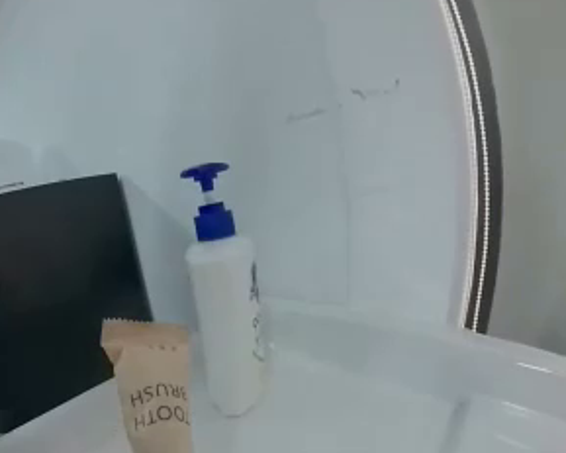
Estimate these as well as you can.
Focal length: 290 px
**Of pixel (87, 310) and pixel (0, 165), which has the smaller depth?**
Pixel (87, 310)

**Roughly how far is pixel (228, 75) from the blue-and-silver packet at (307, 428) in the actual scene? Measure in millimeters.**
I can't answer that: there isn't a blue-and-silver packet in the photo.

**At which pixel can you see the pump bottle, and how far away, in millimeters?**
(228, 320), 209 millimeters

